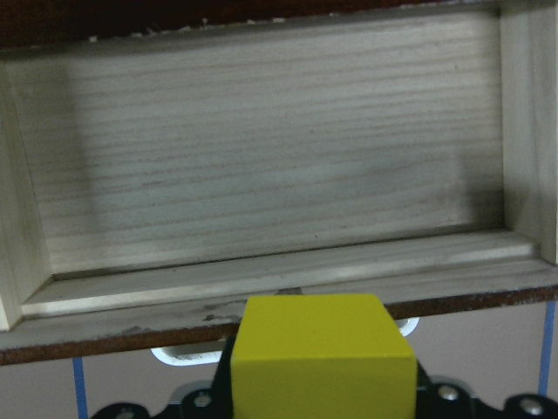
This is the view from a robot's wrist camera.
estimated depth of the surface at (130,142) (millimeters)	254
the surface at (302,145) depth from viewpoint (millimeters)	255
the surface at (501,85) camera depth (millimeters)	249
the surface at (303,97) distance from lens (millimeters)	250
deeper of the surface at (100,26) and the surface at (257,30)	surface at (257,30)
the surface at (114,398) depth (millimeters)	419
